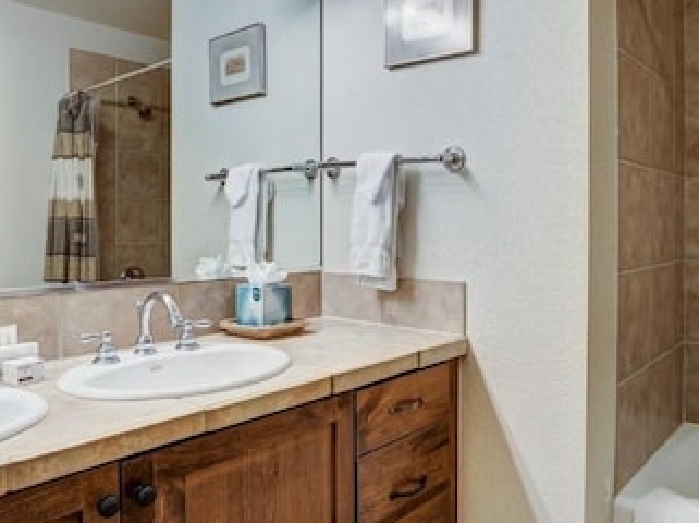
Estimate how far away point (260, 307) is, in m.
1.794
